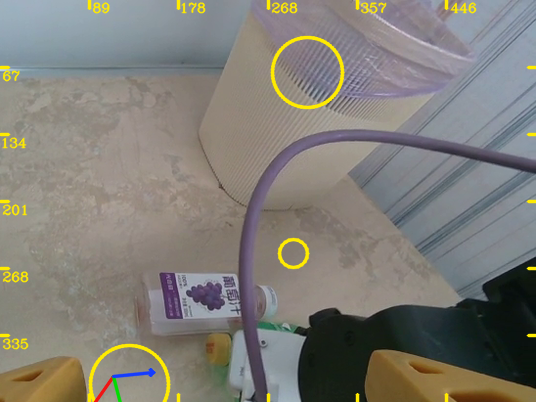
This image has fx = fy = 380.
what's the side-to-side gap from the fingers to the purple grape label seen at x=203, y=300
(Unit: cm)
Left: 1.8 centimetres
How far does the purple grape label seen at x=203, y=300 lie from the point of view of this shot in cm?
39.8 centimetres
